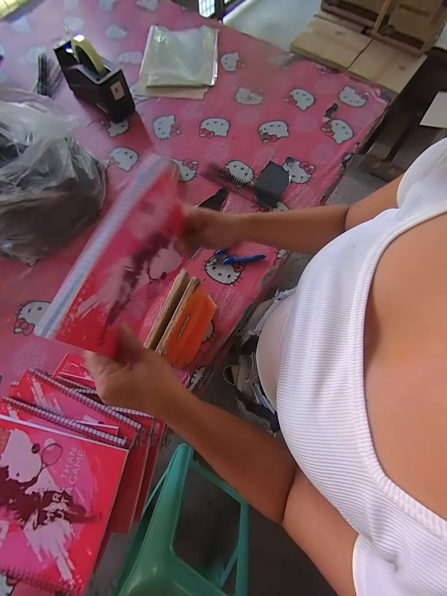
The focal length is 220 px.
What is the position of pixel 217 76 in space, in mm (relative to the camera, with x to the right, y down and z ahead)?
(-18, -644, 637)

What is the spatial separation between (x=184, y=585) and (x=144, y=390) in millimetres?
736

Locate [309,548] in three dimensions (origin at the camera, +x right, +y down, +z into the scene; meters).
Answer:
(0.080, 0.234, 0.204)

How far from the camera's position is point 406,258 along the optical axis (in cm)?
15.8

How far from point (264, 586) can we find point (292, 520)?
109.8cm

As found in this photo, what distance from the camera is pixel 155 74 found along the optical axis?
0.635 metres

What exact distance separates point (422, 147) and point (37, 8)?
1.924 meters

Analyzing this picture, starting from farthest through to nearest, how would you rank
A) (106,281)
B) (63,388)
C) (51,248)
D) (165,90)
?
(165,90) > (51,248) > (63,388) > (106,281)

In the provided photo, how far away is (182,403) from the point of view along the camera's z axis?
23.4 cm

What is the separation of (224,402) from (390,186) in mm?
1158

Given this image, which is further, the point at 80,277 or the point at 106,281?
the point at 106,281

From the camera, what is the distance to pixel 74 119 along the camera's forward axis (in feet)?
1.404

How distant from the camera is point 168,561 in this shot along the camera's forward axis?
1.990 feet

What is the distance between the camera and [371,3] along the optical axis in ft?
4.197

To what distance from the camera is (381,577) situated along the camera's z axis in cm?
13.3

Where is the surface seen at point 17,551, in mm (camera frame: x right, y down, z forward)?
(-250, 307, 265)

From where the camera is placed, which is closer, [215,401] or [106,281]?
[106,281]

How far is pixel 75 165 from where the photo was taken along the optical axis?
0.471m

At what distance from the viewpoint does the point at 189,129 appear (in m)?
0.596

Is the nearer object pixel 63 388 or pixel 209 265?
pixel 63 388

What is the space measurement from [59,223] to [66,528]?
1.692 feet

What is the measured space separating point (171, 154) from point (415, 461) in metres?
0.679

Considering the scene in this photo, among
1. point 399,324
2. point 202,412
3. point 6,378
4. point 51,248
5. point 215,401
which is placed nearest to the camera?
point 399,324
